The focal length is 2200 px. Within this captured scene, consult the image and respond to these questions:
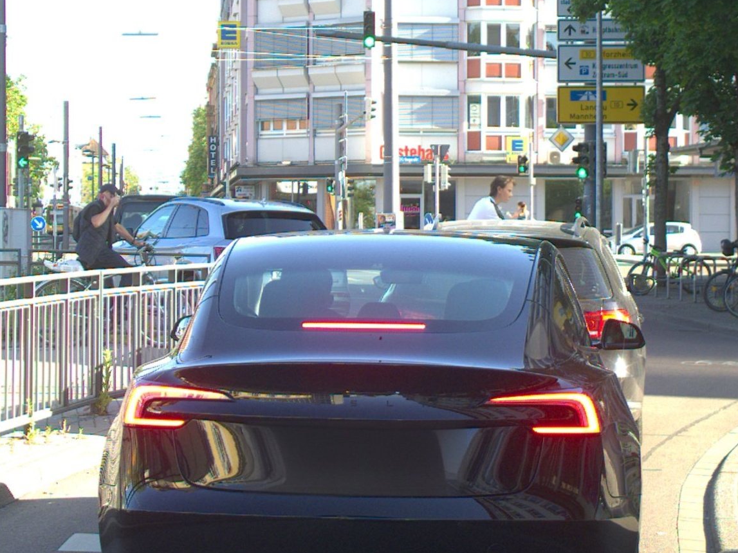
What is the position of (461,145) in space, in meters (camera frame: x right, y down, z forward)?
(3.18, -4.53, 76.60)

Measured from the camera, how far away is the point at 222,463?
22.7 feet

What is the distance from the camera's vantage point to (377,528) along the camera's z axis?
6.83 meters

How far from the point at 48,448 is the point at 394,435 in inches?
248

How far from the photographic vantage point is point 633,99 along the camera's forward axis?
49093mm

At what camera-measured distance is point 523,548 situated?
6870 mm

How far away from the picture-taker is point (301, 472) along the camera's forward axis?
689 centimetres

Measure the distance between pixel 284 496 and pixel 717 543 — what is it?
401 cm

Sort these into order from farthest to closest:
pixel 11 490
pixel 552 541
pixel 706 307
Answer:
1. pixel 706 307
2. pixel 11 490
3. pixel 552 541

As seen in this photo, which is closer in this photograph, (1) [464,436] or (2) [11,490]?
(1) [464,436]

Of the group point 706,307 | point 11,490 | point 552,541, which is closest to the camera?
point 552,541

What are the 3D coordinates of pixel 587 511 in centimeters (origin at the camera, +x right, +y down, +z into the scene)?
(68, 73, 694)

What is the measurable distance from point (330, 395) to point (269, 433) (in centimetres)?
24

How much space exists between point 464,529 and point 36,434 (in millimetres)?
7104

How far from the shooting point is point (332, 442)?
22.5 ft

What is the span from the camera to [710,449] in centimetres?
1424

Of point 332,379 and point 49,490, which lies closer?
point 332,379

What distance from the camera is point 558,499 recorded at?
6.88m

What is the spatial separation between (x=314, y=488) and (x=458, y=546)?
1.57ft

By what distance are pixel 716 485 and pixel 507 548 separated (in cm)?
591

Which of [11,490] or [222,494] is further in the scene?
[11,490]

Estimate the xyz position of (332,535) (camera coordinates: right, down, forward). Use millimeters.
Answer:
(-114, 804, 6893)

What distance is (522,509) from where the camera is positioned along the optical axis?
22.6 ft
